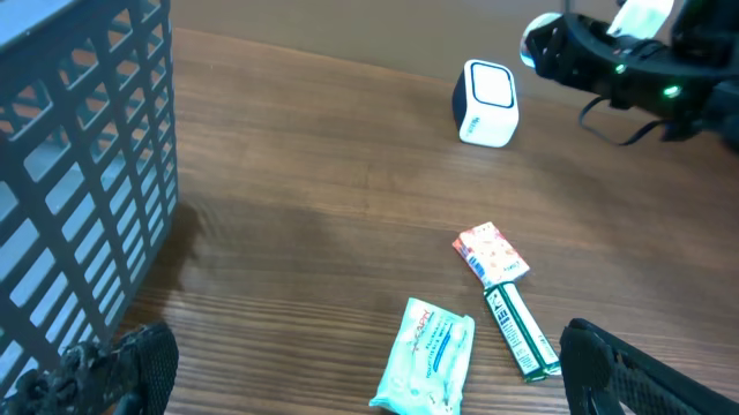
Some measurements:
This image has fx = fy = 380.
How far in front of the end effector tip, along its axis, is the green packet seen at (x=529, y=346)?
The green packet seen at (x=529, y=346) is 19.6 cm ahead.
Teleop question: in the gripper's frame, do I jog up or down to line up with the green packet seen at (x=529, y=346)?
In the tool frame, the vertical direction toward the green packet seen at (x=529, y=346) is down.
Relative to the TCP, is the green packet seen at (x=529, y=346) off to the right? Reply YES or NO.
YES
